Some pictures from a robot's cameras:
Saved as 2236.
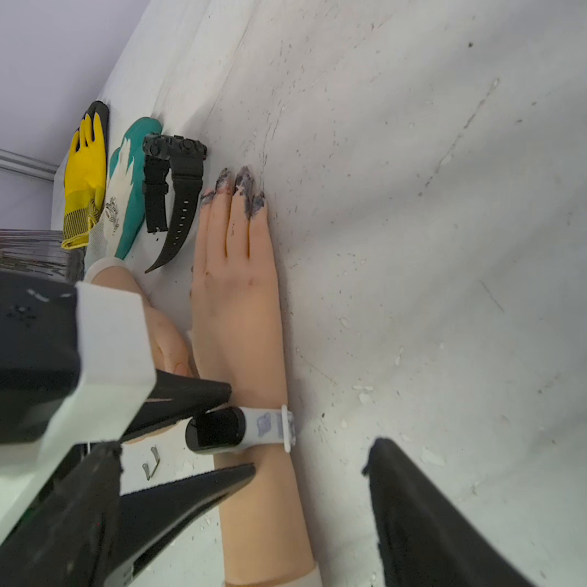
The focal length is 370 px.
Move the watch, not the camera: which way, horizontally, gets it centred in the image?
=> right
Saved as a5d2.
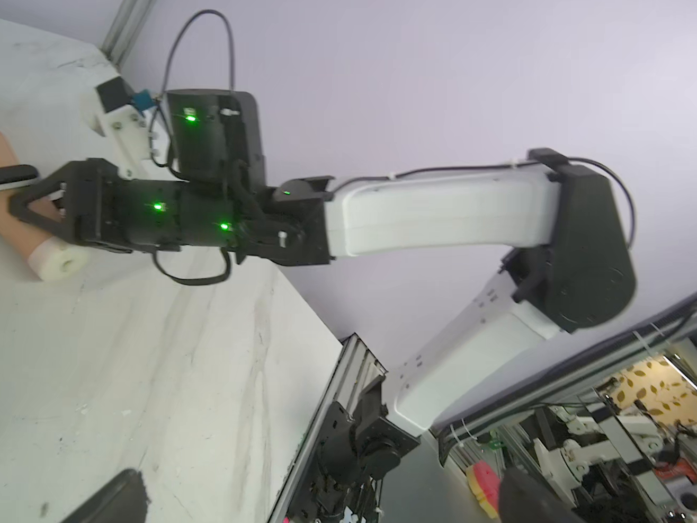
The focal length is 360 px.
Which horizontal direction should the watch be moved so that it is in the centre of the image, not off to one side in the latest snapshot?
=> right
